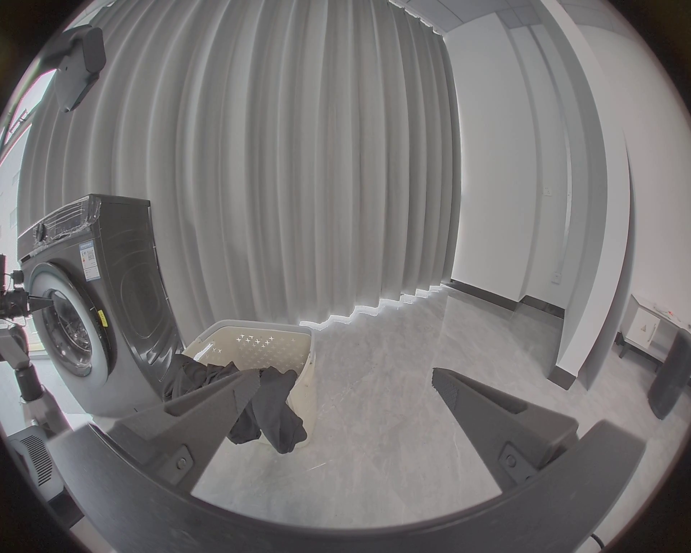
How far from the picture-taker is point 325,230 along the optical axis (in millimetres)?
1038

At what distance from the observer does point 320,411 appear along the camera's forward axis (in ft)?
2.024

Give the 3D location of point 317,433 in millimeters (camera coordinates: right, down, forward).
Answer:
(-97, 546, 531)

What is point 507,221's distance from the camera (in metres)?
1.224

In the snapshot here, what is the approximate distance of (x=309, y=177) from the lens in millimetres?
915

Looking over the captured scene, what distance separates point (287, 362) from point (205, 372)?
0.308 metres

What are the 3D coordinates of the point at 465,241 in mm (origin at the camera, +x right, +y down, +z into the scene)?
(1164, -344, 1617)

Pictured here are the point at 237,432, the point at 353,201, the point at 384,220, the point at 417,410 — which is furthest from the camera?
the point at 384,220

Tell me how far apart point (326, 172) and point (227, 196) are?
20.76 inches

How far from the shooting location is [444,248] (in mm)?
1642

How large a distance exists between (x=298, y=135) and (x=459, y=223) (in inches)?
62.78

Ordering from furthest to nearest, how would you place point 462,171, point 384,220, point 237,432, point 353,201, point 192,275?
point 462,171, point 384,220, point 353,201, point 192,275, point 237,432

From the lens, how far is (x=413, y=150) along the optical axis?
3.852 feet

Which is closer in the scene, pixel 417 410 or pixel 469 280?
pixel 417 410

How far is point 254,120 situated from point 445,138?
1.513 metres

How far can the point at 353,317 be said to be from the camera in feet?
4.335

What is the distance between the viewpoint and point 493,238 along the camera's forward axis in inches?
53.87

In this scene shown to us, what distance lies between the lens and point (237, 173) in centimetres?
73.2

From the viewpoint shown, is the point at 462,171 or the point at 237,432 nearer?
the point at 237,432

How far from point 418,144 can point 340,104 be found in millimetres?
655

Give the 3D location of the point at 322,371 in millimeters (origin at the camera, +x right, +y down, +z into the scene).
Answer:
(-110, 449, 829)

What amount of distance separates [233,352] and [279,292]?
0.450m

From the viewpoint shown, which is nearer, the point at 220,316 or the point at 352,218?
the point at 220,316
